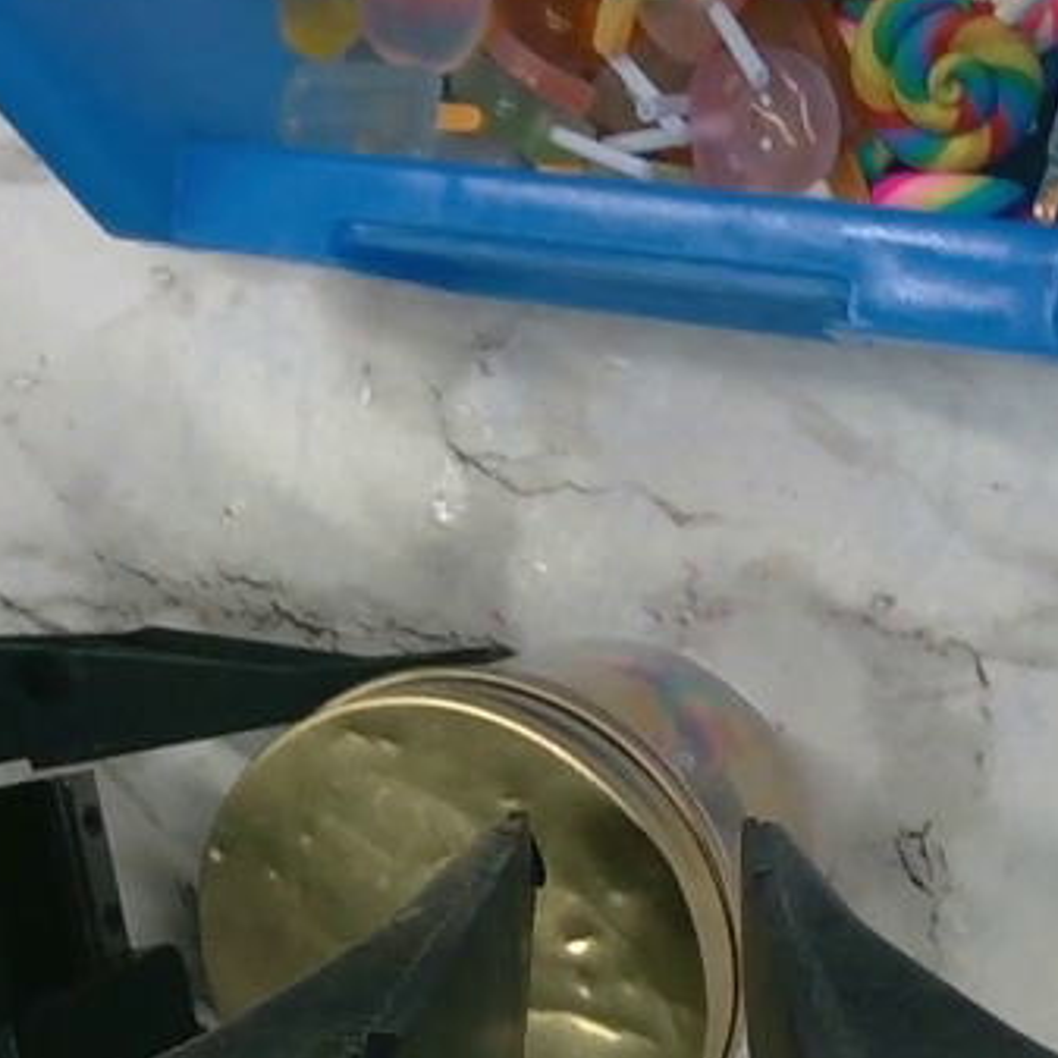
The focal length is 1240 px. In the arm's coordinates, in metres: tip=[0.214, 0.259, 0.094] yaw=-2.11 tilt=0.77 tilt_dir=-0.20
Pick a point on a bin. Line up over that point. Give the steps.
Bin: pixel (124, 45)
Where the gripper would land: (669, 823)
Offset right in the picture ~ -0.073 m
Offset up in the picture ~ 0.104 m
Picture right, in the arm's axes = (cos(yaw), sin(yaw)) = (cos(-2.11), sin(-2.11)) = (-0.513, -0.858)
Picture up, in the arm's axes = (-sin(yaw), cos(yaw)) = (0.858, -0.513)
Move = offset right * picture right + offset up * picture up = -0.073 * (-0.513, -0.858) + 0.104 * (0.858, -0.513) = (0.127, 0.009) m
New position = tip + move = (0.214, 0.259) + (0.127, 0.009) = (0.341, 0.268) m
Distance to move = sqrt(0.127**2 + 0.009**2) = 0.127 m
Lined up before the move (within 0.02 m)? 0.127 >= 0.02, so no
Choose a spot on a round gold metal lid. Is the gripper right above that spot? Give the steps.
Round gold metal lid: pixel (375, 789)
Where the gripper would land: (669, 823)
Offset right in the picture ~ -0.042 m
Offset up in the picture ~ 0.003 m
Picture right, in the arm's axes = (cos(yaw), sin(yaw)) = (cos(-2.11), sin(-2.11)) = (-0.513, -0.858)
Picture up, in the arm's axes = (-sin(yaw), cos(yaw)) = (0.858, -0.513)
Move = offset right * picture right + offset up * picture up = -0.042 * (-0.513, -0.858) + 0.003 * (0.858, -0.513) = (0.024, 0.034) m
New position = tip + move = (0.214, 0.259) + (0.024, 0.034) = (0.238, 0.293) m
Distance to move = sqrt(0.024**2 + 0.034**2) = 0.042 m
Lined up (within 0.02 m)? 0.042 >= 0.02, so no
